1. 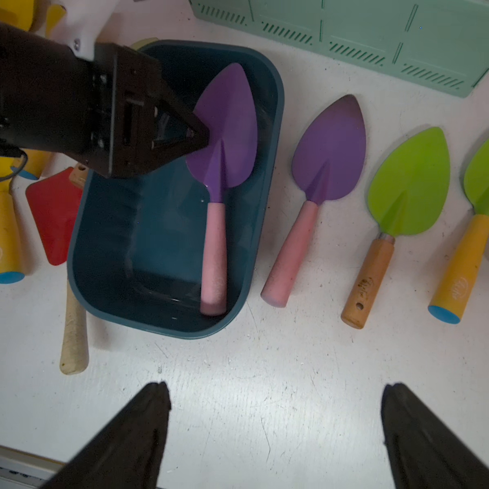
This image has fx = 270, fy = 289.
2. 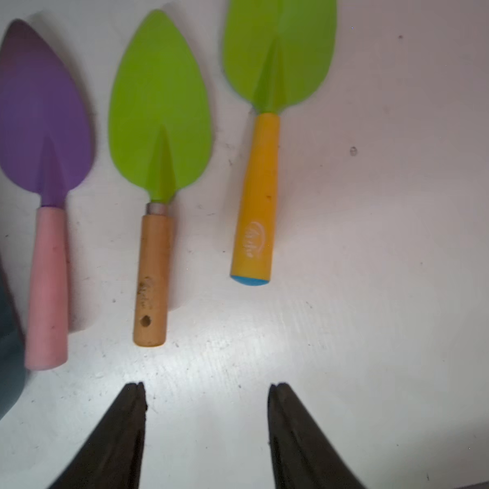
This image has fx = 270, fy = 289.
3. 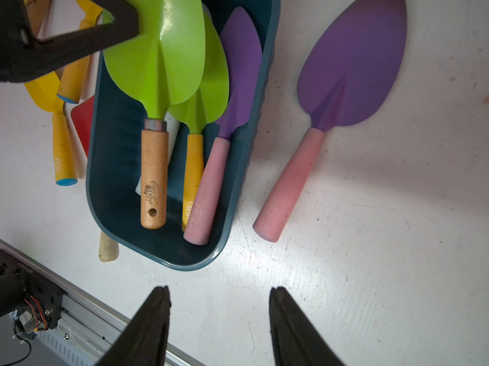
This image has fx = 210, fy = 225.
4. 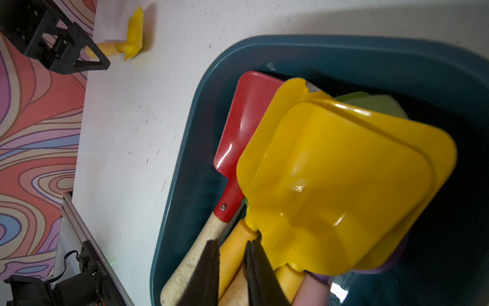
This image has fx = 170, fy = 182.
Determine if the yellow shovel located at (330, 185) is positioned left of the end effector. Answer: No.
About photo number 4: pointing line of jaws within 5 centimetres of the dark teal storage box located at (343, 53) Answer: No.
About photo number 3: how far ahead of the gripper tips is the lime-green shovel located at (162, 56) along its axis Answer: 12.9 centimetres.
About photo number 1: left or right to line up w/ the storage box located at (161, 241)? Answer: Left.
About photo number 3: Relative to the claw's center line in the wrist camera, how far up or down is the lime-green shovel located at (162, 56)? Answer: Up: 9.9 centimetres.
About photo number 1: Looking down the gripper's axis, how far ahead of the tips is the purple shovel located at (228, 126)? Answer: 21.8 centimetres.
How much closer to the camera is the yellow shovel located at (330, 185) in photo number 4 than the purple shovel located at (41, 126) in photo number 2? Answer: 10.5 centimetres.
